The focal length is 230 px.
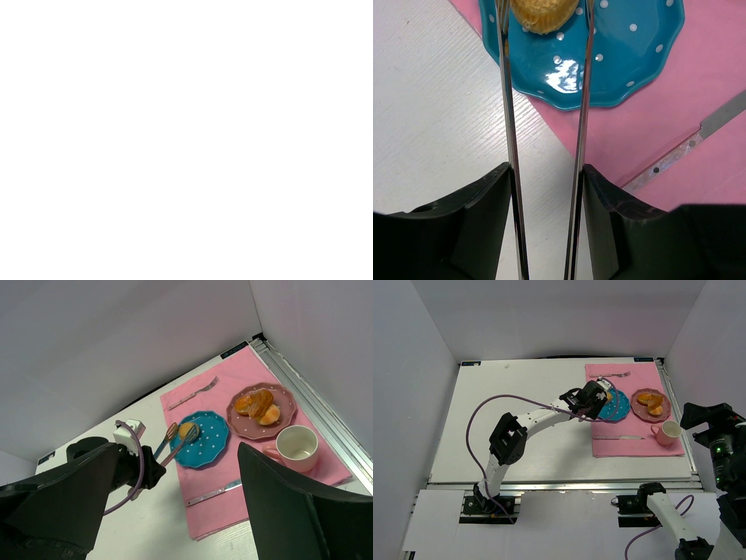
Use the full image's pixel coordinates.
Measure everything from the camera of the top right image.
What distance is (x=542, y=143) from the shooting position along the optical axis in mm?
253

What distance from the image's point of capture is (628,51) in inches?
9.14

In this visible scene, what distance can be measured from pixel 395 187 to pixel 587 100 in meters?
0.243

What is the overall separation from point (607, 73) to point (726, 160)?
6.23 inches

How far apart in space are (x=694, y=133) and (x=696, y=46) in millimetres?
90

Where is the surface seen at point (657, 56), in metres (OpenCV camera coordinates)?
(0.100, -0.083, 0.222)

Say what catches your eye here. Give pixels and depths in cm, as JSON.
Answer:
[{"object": "bread", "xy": [542, 14], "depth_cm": 20.2}]

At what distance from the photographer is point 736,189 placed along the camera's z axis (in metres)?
0.244

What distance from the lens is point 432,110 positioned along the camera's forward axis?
0.257 metres

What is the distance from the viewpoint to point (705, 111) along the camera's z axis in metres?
0.239

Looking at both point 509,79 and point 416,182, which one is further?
point 416,182

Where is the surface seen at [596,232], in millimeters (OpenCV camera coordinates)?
(17, 36, 91)

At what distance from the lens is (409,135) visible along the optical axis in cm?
26.1

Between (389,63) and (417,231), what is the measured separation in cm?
27.9

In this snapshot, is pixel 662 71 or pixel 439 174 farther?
pixel 439 174

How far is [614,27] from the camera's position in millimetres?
231

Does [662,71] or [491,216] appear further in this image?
[662,71]

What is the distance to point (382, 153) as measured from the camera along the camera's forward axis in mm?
265
